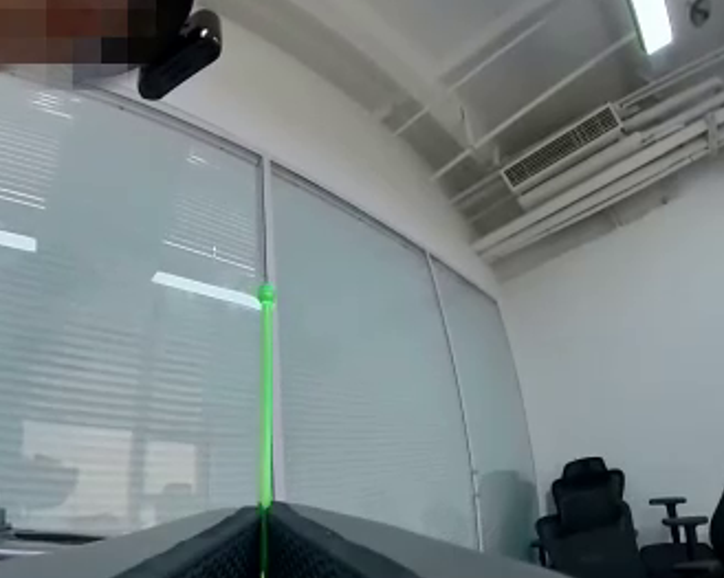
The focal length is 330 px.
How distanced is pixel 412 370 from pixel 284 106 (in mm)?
1394

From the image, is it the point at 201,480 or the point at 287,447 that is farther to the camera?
the point at 287,447

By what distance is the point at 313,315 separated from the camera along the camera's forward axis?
104.7 cm

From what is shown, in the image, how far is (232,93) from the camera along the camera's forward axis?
1.328 m

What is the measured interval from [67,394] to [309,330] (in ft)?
2.227

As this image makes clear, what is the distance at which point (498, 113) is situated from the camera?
2.416 meters

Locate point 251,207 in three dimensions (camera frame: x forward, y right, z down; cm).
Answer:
(106.1, -35.2, -27.8)

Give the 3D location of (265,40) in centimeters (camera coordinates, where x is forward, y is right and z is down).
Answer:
(182.0, -50.8, -156.8)

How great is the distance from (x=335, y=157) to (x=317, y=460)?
142.4cm

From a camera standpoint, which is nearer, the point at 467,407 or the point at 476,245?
the point at 467,407

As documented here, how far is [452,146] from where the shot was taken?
2.672 m

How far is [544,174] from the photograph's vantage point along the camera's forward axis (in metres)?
2.241

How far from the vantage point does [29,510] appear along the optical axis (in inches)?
12.20

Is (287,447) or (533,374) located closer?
(287,447)

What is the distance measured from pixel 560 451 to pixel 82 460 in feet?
9.155

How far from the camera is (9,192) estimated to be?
503 mm

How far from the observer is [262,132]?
1.336 metres

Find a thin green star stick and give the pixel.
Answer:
[265,423]
